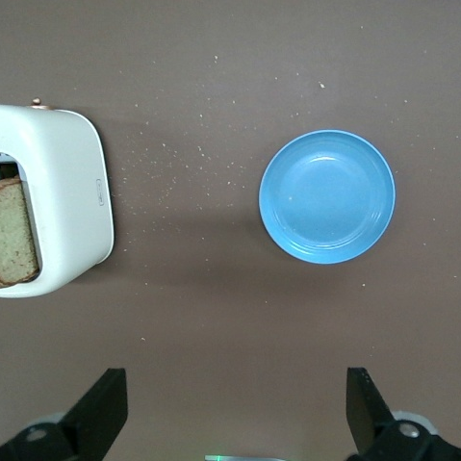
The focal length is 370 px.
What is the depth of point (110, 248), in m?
0.572
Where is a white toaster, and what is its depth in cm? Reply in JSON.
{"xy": [62, 207], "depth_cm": 43.2}
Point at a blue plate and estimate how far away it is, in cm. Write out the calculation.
Location: (326, 196)
Edges: (258, 197), (396, 197)
Span in pixels = 396 - 258 = 138 px
True span ≈ 20.0 cm
Depth = focal length · true span / span in pixels = 370 · 20.0 / 138 = 53.6 cm
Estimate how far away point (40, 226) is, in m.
0.419
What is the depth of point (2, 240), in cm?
37.9
